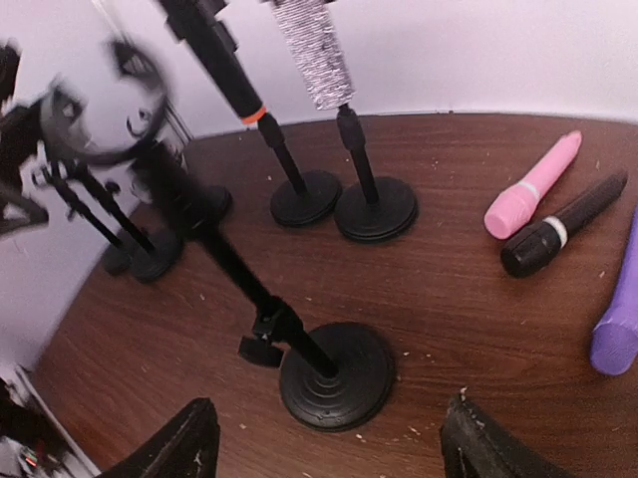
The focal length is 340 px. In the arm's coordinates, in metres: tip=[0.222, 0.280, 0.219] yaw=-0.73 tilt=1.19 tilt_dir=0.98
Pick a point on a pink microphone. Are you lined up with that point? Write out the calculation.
Pink microphone: at (510, 211)
Where the gripper would land if lowered straight down: (414, 460)
Offset right in the picture ≈ 0.148 m
Offset up in the picture ≈ 0.217 m
Picture right, in the arm's axes = (cos(yaw), sin(yaw)) = (cos(-0.73), sin(-0.73)) = (0.745, -0.667)
Picture up, in the arm's axes = (-sin(yaw), cos(yaw)) = (0.667, 0.745)
Move = offset right × picture right + offset up × picture up = 0.148 × (0.745, -0.667) + 0.217 × (0.667, 0.745) = (0.255, 0.063) m
New position = tip + move = (0.222, 0.280) + (0.255, 0.063) = (0.477, 0.343) m
Length of the move = √(0.255² + 0.063²) = 0.263 m
Lined up (within 0.02 m)? 0.263 ≥ 0.02, so no
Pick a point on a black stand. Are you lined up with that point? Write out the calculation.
Black stand: at (375, 209)
Where the gripper would land if lowered straight down: (414, 460)
Offset right in the picture ≈ -0.002 m
Offset up in the picture ≈ 0.287 m
Picture right, in the arm's axes = (cos(yaw), sin(yaw)) = (cos(-0.73), sin(-0.73)) = (0.745, -0.667)
Picture up, in the arm's axes = (-sin(yaw), cos(yaw)) = (0.667, 0.745)
Move = offset right × picture right + offset up × picture up = -0.002 × (0.745, -0.667) + 0.287 × (0.667, 0.745) = (0.190, 0.215) m
New position = tip + move = (0.222, 0.280) + (0.190, 0.215) = (0.412, 0.495) m
Length of the move = √(0.190² + 0.215²) = 0.287 m
Lined up (within 0.02 m)? 0.287 ≥ 0.02, so no
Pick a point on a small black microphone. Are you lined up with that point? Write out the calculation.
Small black microphone: at (532, 248)
Where the gripper would land if lowered straight down: (414, 460)
Offset right in the picture ≈ 0.150 m
Offset up in the picture ≈ 0.162 m
Picture right, in the arm's axes = (cos(yaw), sin(yaw)) = (cos(-0.73), sin(-0.73)) = (0.745, -0.667)
Picture up, in the arm's axes = (-sin(yaw), cos(yaw)) = (0.667, 0.745)
Move = offset right × picture right + offset up × picture up = 0.150 × (0.745, -0.667) + 0.162 × (0.667, 0.745) = (0.220, 0.021) m
New position = tip + move = (0.222, 0.280) + (0.220, 0.021) = (0.442, 0.301) m
Length of the move = √(0.220² + 0.021²) = 0.221 m
Lined up (within 0.02 m)? 0.221 ≥ 0.02, so no
